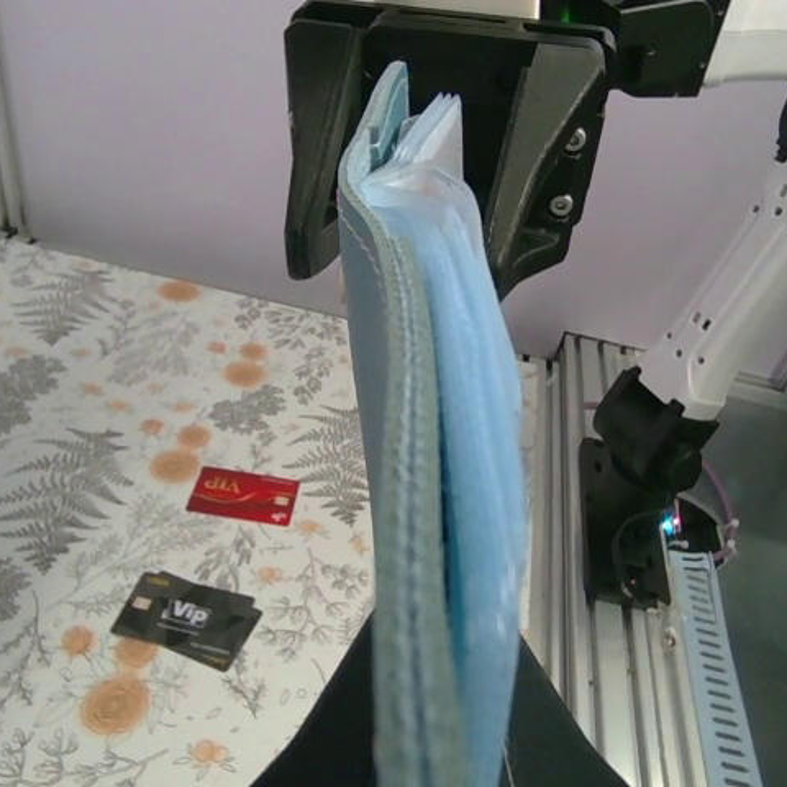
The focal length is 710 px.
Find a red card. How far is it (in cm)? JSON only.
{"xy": [240, 495], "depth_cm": 59.9}
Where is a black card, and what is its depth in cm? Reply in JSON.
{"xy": [197, 618], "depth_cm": 50.1}
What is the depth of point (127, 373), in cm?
69.7
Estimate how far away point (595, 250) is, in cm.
84.1
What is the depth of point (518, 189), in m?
0.18
